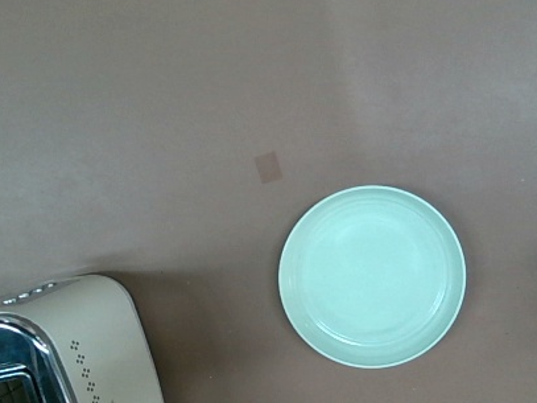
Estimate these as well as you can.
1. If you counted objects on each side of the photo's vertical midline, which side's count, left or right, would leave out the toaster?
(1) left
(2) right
2
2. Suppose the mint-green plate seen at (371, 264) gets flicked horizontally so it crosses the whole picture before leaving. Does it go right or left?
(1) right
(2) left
2
